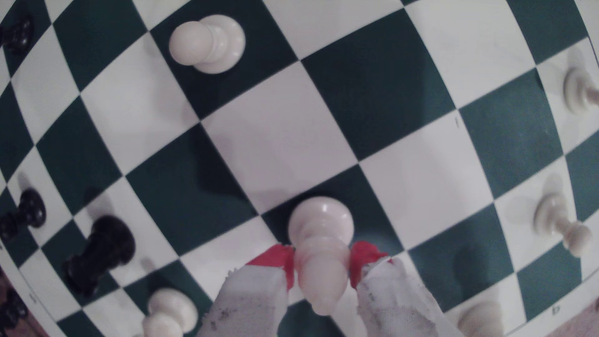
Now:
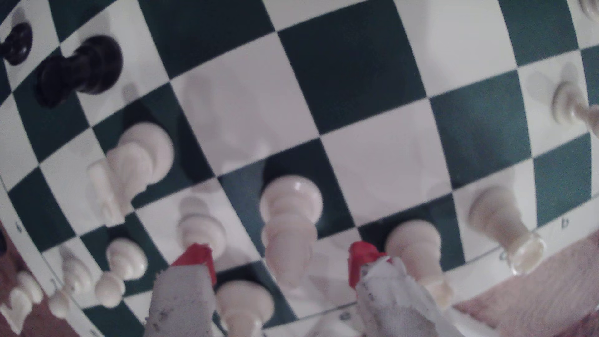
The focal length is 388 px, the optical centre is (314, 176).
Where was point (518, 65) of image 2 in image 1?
[496, 197]
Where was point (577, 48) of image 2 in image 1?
[562, 154]
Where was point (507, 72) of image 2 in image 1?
[483, 208]
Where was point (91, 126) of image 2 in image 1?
[119, 287]
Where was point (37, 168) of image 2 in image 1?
[79, 310]
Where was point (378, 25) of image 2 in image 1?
[350, 198]
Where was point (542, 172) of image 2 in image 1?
[526, 279]
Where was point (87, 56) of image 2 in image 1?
[100, 246]
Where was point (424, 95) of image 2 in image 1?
[401, 250]
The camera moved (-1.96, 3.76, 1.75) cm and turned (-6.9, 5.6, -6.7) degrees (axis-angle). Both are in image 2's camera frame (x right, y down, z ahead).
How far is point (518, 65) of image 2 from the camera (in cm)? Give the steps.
Same point in image 1: (496, 197)
Lens distortion: too large to triangulate
Depth by eye ≈ 11.0 cm
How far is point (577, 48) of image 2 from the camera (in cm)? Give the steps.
Same point in image 1: (562, 154)
Lens distortion: too large to triangulate
Depth by eye ≈ 10.6 cm
